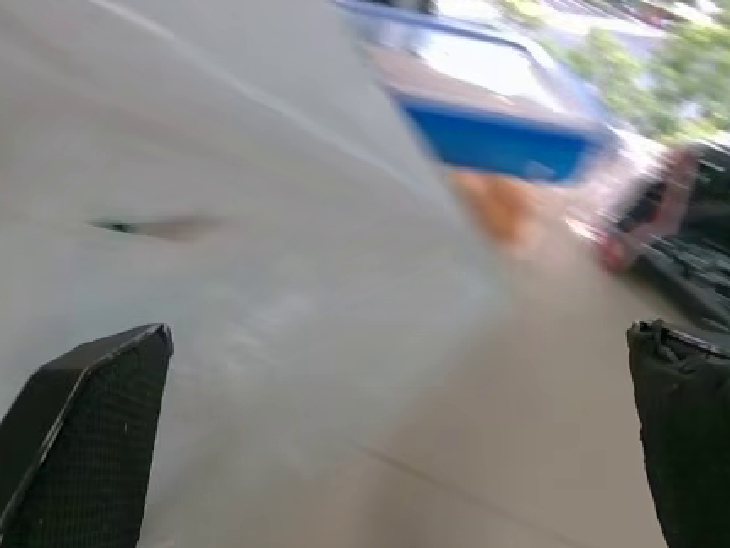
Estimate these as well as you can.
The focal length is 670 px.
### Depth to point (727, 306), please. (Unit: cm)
31

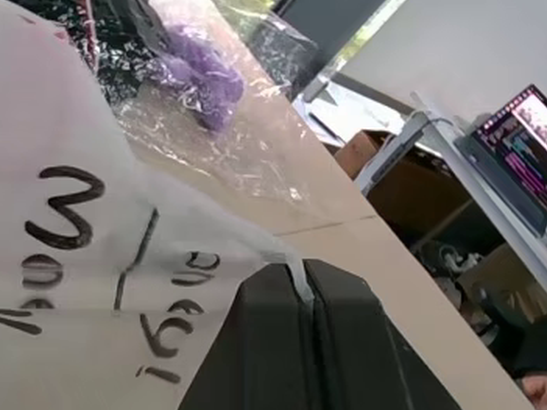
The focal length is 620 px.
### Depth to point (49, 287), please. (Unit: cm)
11

